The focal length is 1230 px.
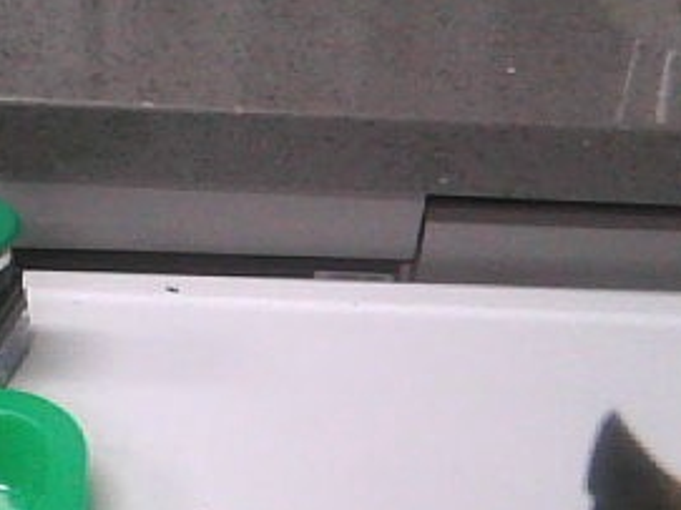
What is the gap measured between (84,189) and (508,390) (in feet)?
0.677

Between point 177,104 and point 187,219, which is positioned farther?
point 187,219

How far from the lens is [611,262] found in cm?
60.8

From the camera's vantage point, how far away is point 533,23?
0.624 meters

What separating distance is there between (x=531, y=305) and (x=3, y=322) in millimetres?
246

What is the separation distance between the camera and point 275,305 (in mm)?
570

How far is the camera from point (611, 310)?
596 millimetres

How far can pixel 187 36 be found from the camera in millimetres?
577

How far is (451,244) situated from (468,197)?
26 mm

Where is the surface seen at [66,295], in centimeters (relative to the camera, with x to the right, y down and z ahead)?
(-12.6, 1.9, 56.0)

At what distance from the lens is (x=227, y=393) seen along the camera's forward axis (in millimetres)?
520

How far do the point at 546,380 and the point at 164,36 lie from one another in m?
0.232

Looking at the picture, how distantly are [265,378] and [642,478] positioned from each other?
1.387 ft

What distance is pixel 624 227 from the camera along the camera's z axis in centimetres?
59.5

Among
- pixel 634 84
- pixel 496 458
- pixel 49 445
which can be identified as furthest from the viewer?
pixel 634 84

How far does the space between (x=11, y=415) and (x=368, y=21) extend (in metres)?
0.271

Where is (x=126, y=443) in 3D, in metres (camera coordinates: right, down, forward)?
(-0.085, 0.075, 0.489)

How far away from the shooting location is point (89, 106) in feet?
1.700

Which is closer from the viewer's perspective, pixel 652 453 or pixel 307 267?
pixel 652 453

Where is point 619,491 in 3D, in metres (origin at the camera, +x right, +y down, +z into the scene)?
(0.023, 0.020, 0.110)

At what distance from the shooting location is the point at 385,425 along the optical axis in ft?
1.687

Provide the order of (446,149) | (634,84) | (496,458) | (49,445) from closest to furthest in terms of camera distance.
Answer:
(49,445) → (496,458) → (446,149) → (634,84)

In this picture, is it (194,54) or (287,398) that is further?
(194,54)
